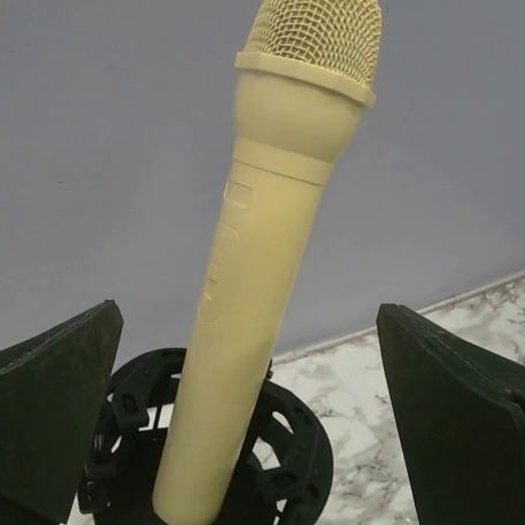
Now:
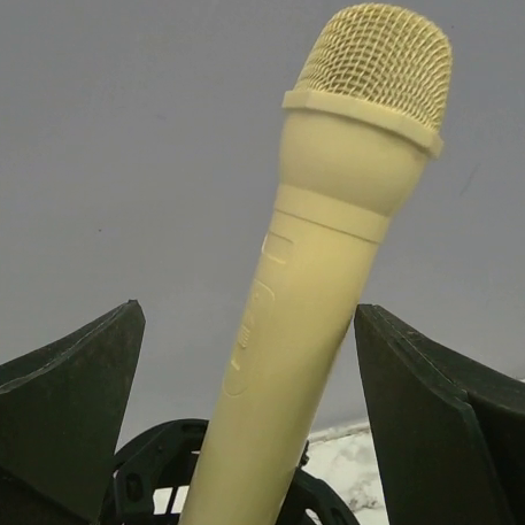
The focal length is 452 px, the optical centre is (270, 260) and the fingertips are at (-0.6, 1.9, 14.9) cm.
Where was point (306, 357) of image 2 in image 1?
[265, 288]
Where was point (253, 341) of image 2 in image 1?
[222, 276]
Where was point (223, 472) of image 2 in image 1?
[202, 393]
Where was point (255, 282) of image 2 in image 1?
[220, 224]
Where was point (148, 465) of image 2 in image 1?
[139, 386]
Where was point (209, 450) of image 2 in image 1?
[188, 375]
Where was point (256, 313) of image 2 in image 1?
[223, 251]
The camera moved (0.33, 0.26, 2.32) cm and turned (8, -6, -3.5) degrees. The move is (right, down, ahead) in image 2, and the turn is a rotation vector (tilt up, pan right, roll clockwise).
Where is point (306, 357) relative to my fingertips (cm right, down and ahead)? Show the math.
Same point in image 1: (265, 288)
Lens distortion: small
Corrected for the turn = (265, 288) rotated by (-8, 6, 3.5) degrees = (309, 354)
Disparity in x = 309 − 306 = 3 px, too small to triangulate
Depth by eye ≈ 13.1 cm
Right of the camera = (x − centre x) × depth ÷ focal length = (306 − 270) × 13.1 ÷ 452 = 1.0 cm
Down from the camera = (y − centre y) × depth ÷ focal length = (357 − 260) × 13.1 ÷ 452 = 2.8 cm
Offset = (right, down, depth) − fingertips = (1.0, 2.8, 13.1) − (-0.6, 1.9, 14.9) = (1.6, 0.9, -1.8) cm
If I closed now, would that point be between the fingertips? yes
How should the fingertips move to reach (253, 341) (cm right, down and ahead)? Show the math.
Same point in image 1: (222, 276)
Lens distortion: small, but the parallax is too slight for a reliable depth
Depth by eye ≈ 13.3 cm
Right of the camera = (x − centre x) × depth ÷ focal length = (253 − 270) × 13.3 ÷ 452 = -0.5 cm
Down from the camera = (y − centre y) × depth ÷ focal length = (341 − 260) × 13.3 ÷ 452 = 2.4 cm
Offset = (right, down, depth) − fingertips = (-0.5, 2.4, 13.3) − (-0.6, 1.9, 14.9) = (0.1, 0.5, -1.6) cm
If I closed now, would that point be between the fingertips? yes
